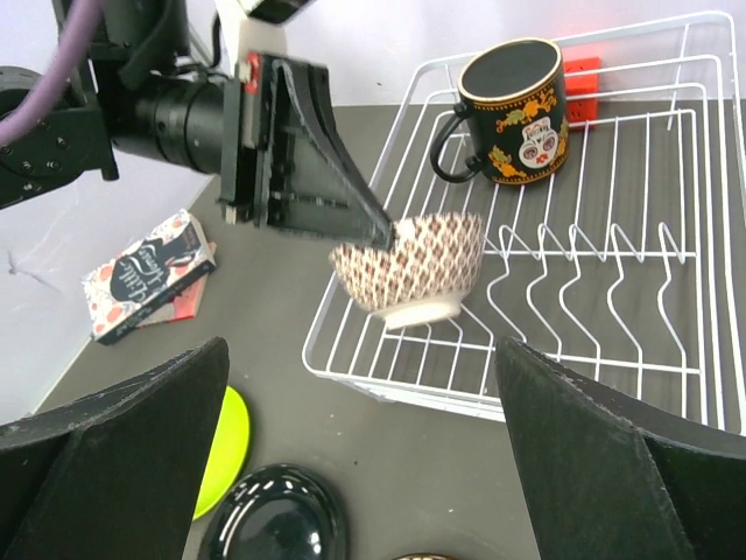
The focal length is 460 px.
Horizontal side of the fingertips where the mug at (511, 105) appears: right
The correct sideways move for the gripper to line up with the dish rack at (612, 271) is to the right.
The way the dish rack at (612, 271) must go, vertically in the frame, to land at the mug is up.
